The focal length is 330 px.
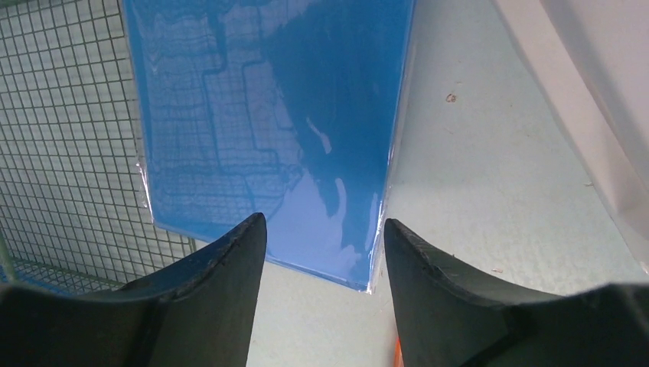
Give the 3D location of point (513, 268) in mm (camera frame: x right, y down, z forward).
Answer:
(90, 40, 156)

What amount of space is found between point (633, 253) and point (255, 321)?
0.22 m

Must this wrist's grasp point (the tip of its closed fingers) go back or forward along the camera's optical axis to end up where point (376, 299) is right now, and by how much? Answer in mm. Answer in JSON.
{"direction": "forward", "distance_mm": 41}

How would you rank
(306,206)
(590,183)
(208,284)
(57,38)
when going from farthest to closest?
1. (57,38)
2. (306,206)
3. (590,183)
4. (208,284)

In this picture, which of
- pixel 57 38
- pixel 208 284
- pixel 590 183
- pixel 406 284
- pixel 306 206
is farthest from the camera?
pixel 57 38

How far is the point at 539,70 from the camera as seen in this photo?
13.1 cm

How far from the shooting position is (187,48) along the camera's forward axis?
179 millimetres

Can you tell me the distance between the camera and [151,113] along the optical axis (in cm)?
20.3

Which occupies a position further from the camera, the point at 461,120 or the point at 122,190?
the point at 122,190

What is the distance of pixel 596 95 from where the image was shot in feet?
0.41

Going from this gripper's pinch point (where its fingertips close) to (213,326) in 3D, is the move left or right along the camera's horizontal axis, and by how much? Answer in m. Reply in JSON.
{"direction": "left", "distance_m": 0.027}

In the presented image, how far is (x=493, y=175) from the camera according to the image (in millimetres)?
148

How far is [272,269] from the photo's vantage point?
21.5 centimetres

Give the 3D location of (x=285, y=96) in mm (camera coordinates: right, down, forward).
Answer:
(-21, -45, 168)

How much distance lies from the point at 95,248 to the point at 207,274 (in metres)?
0.27

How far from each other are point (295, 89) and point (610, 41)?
128 millimetres

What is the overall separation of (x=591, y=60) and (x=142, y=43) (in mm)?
219

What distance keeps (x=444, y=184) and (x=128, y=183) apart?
0.725ft

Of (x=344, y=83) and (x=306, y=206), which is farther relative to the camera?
(x=306, y=206)

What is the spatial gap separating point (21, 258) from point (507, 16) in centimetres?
46.5

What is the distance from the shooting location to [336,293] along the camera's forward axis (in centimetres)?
20.1

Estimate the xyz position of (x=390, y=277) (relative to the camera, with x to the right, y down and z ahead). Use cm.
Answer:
(2.6, 3.7, 13.1)

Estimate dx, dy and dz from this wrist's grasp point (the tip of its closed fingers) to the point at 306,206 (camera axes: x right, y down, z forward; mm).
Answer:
(-9, -6, 34)

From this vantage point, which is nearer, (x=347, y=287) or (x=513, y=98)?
(x=513, y=98)

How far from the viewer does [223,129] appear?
187mm

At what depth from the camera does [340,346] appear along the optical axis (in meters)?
0.21

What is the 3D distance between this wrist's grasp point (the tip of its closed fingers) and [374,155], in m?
0.04
